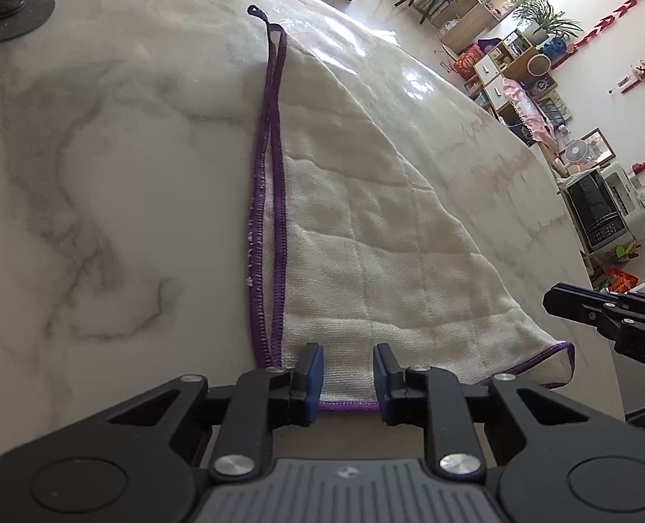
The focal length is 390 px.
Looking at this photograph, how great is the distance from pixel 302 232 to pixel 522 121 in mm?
2895

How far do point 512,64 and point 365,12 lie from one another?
132.8cm

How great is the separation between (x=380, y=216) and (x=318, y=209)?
0.146ft

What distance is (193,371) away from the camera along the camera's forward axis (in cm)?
14.1

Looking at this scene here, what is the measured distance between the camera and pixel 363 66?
35.7 centimetres

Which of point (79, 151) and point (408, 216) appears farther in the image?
point (408, 216)

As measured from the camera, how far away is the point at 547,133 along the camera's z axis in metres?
2.361

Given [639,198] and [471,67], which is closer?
[639,198]

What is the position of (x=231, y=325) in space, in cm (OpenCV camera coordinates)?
(-3.9, 2.7, 16.0)

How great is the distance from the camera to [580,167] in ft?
7.005

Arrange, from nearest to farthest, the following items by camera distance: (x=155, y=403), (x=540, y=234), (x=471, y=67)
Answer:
1. (x=155, y=403)
2. (x=540, y=234)
3. (x=471, y=67)

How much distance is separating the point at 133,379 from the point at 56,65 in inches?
6.99

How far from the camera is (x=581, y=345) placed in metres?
0.363

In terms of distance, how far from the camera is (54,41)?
0.163 meters

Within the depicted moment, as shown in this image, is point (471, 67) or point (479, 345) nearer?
point (479, 345)

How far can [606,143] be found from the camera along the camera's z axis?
6.729ft

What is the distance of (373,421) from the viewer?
175mm

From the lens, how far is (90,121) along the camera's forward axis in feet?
0.527

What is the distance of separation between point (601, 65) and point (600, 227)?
156.7cm

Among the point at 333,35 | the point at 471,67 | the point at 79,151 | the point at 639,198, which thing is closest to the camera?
the point at 79,151

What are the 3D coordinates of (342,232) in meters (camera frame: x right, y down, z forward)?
(0.012, -0.017, 0.221)

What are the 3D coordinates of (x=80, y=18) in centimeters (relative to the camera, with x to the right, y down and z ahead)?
(-16.6, -16.2, 18.1)

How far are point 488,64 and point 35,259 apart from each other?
373.8 centimetres
